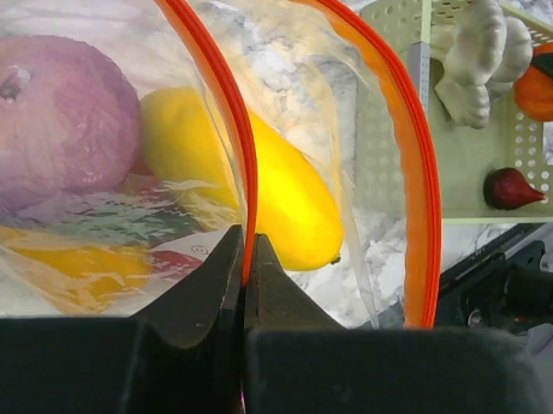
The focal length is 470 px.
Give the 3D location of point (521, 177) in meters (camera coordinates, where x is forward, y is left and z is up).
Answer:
(0.553, -0.287, 0.035)

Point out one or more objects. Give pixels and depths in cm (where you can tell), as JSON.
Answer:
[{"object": "yellow mango", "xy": [281, 186], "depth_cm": 21.3}, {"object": "red-orange zipper", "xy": [227, 90]}]

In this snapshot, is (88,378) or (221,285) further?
(221,285)

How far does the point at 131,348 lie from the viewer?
0.036m

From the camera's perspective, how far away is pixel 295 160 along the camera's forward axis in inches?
8.74

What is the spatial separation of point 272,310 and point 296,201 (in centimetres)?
13.4

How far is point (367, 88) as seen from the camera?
0.434 m

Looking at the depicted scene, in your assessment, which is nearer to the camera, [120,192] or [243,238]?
[243,238]

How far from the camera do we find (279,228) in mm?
216

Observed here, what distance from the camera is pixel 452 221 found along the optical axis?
417mm

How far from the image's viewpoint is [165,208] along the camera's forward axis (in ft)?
0.728

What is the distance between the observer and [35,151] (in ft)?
0.624

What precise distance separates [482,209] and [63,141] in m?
0.512

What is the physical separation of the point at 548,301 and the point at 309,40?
41.5 centimetres

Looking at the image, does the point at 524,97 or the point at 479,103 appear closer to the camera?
the point at 479,103

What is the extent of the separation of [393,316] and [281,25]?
30.7 centimetres

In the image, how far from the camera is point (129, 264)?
0.802ft

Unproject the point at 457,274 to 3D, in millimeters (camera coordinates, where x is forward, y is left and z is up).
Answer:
(558, -212, -78)
